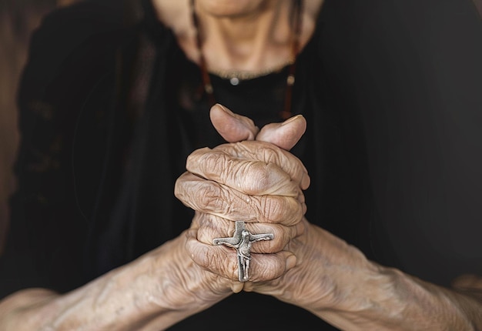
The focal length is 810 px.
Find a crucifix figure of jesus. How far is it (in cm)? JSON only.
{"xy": [242, 247], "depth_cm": 49.9}
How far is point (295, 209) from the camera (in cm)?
52.0
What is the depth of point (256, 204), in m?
0.508
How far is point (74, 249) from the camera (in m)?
0.609
